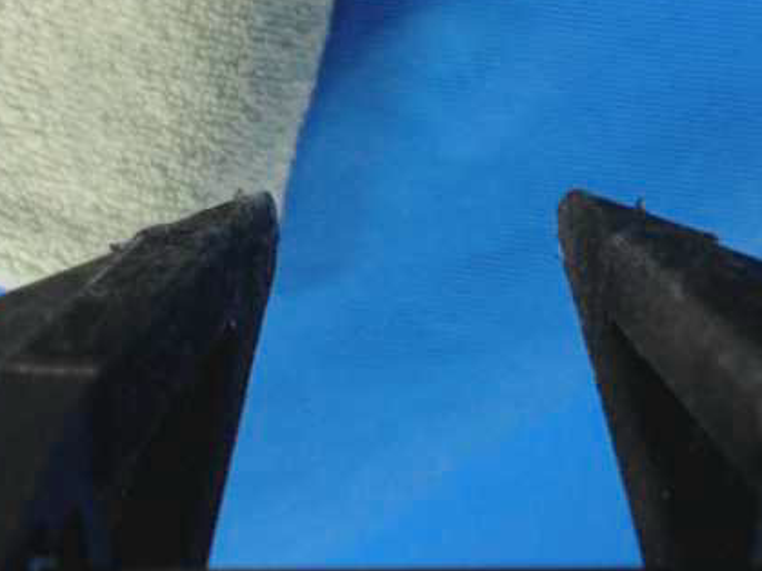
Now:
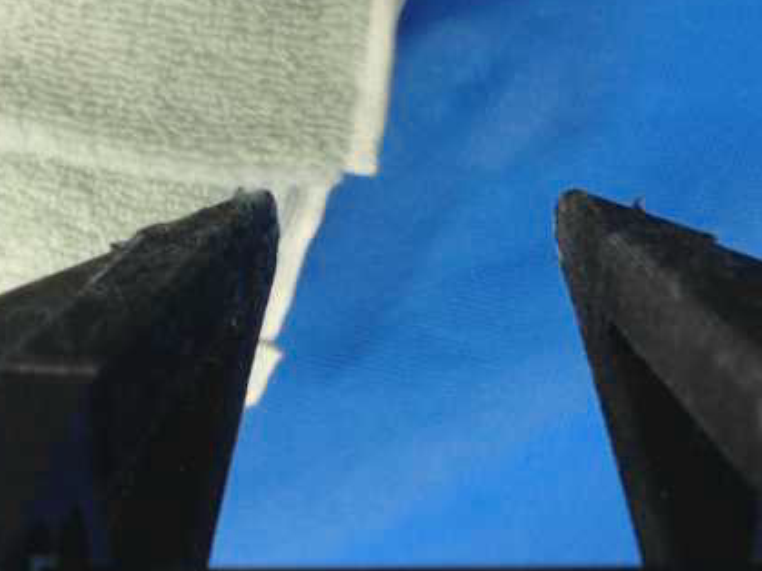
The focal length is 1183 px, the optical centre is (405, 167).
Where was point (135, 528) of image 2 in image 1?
on the gripper
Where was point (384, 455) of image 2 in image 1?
[385, 448]
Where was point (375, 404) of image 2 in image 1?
[373, 398]
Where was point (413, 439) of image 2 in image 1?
[413, 430]
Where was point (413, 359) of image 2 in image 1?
[409, 351]
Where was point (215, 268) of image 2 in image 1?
on the gripper
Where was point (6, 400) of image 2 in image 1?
on the gripper
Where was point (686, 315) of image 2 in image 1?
on the gripper
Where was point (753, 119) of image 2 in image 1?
[738, 91]
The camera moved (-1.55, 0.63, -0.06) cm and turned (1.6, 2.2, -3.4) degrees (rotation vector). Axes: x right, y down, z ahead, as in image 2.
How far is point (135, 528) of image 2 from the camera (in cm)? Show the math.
Match in image 1: it moves with the camera, so can't triangulate
Depth by eye ≈ 11.2 cm
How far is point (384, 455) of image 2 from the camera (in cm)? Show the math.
Match in image 1: (385, 448)
Lens distortion: small
Without the rotation = (385, 448) rotated by (-1.6, -2.2, 3.4) degrees = (321, 481)
Shift in x = 321 - 384 = -63 px
Pixels from centre = 321 - 405 = -84 px
Depth = (focal length · move right - pixels from centre · move ahead) / shift = (1183 · (-1.55) - (-84) · (-0.06)) / (-63) = (-1833.65 - 5.04) / (-63) = -1838.69 / (-63) = 29.2 cm
